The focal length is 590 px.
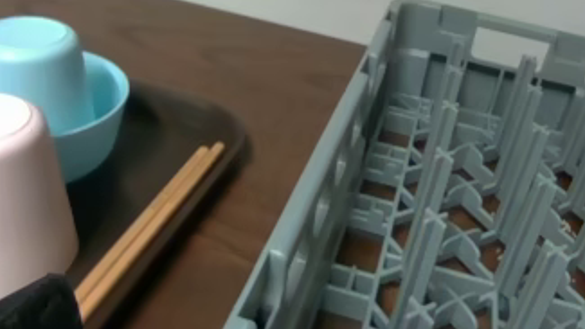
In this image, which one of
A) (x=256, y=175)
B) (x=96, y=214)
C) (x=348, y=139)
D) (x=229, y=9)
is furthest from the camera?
(x=229, y=9)

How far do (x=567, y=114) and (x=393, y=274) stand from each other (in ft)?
0.733

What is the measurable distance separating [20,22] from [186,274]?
17.7cm

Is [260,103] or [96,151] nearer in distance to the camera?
[96,151]

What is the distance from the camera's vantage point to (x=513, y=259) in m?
0.323

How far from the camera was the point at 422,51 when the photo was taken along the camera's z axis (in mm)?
461

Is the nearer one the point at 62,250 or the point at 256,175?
the point at 62,250

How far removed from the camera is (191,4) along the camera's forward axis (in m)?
0.647

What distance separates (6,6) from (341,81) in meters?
0.340

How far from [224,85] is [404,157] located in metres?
0.177

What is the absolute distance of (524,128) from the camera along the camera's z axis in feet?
1.310

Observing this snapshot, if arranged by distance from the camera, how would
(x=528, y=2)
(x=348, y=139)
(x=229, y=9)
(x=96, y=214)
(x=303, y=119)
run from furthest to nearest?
1. (x=229, y=9)
2. (x=528, y=2)
3. (x=303, y=119)
4. (x=96, y=214)
5. (x=348, y=139)

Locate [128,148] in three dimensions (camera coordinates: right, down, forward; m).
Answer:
(-0.111, -0.012, 0.417)

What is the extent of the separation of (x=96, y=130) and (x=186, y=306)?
0.117m

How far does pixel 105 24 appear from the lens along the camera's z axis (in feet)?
1.913

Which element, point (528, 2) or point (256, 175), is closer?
point (256, 175)

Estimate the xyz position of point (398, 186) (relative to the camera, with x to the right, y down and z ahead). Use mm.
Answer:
(73, 14, 395)

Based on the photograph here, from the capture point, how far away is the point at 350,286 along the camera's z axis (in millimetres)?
314

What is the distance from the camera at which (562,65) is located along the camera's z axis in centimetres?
43.4

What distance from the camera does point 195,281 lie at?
0.329 meters

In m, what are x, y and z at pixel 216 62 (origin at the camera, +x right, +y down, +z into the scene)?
(-0.068, -0.096, 0.545)

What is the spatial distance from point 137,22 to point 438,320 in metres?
0.436

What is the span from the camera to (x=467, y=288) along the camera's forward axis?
1.043 feet
